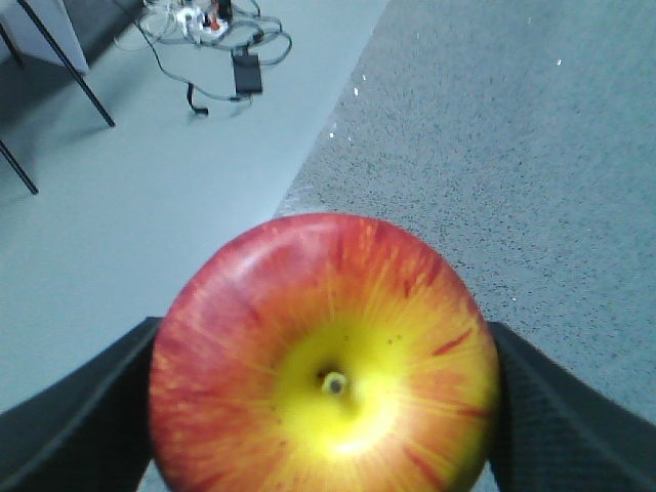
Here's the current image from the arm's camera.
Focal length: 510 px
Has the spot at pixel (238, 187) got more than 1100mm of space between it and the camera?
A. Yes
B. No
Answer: A
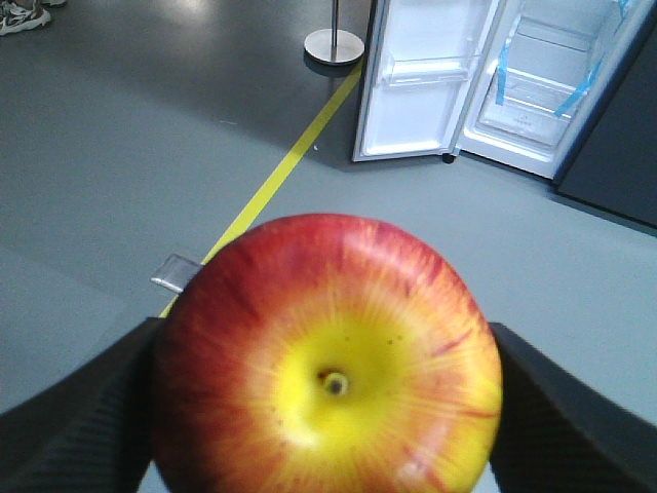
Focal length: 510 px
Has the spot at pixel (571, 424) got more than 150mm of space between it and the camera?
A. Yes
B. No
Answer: B
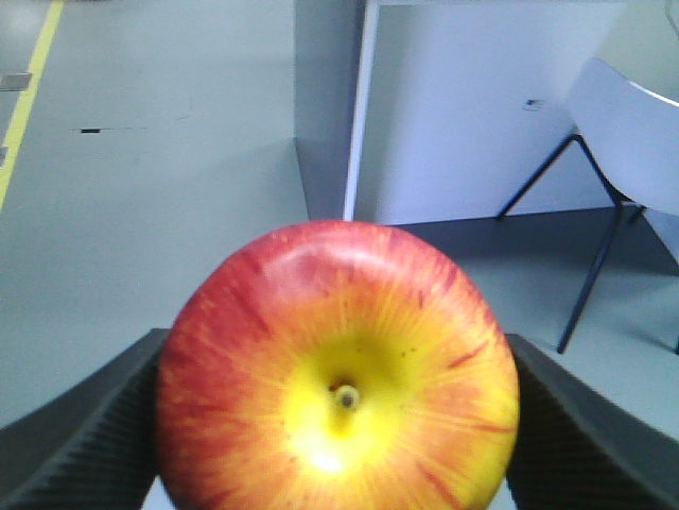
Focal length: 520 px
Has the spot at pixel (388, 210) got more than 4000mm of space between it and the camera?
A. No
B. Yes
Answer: A
